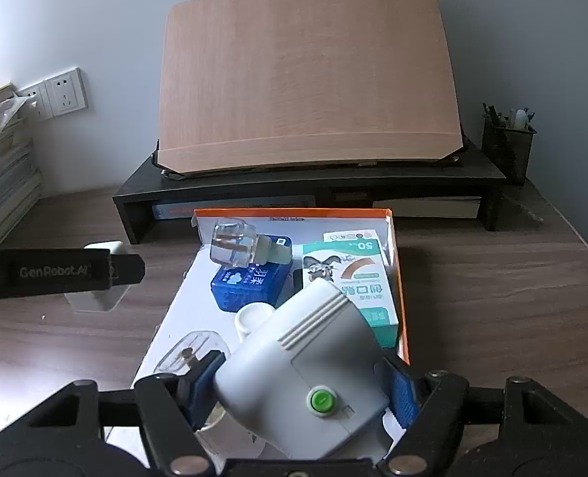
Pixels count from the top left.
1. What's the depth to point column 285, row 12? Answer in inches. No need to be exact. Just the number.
18
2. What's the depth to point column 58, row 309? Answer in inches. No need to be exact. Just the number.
15
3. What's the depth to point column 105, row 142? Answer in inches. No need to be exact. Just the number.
25
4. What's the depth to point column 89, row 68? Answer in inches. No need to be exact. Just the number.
22
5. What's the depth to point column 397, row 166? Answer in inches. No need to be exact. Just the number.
17
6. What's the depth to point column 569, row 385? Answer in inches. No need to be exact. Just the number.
9
